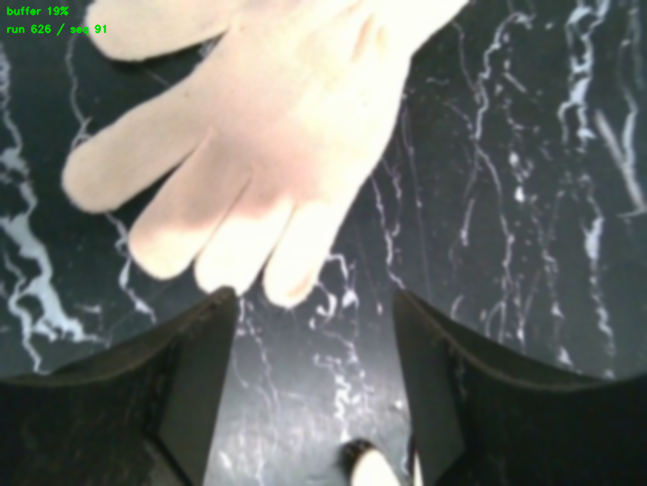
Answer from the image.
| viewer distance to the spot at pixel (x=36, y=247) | 176 millimetres |
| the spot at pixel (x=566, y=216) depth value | 253 millimetres |
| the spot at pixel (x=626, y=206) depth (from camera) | 266 millimetres |
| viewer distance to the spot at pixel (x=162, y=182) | 186 millimetres |
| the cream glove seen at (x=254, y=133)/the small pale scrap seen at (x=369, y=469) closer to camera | the cream glove |
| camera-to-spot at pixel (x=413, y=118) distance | 218 millimetres |
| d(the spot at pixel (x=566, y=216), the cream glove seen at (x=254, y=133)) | 205 millimetres |
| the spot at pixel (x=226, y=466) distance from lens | 211 millimetres |
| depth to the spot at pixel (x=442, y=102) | 221 millimetres |
